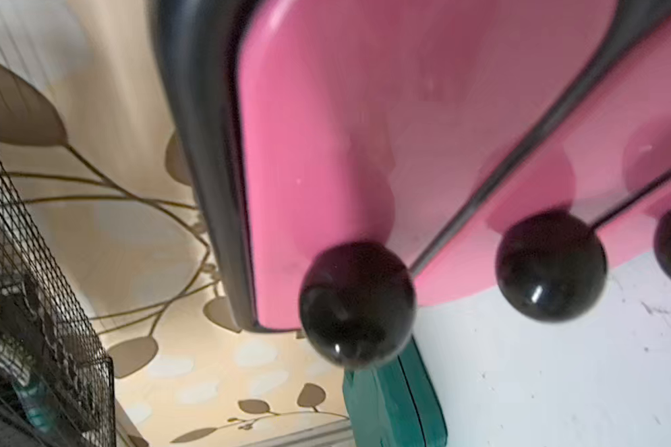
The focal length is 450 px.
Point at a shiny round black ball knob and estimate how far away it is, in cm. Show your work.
Location: (356, 305)
Edge pixels: (335, 246), (379, 363)
Size in pixels = sqrt((379 - 335)**2 + (363 - 246)**2) = 125 px
Actual size ~ 2.8 cm
Depth = focal length * actual size / size in pixels = 450 * 2.8 / 125 = 10.1 cm
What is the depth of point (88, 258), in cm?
43.8
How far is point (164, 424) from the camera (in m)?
0.749
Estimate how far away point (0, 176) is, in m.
0.338
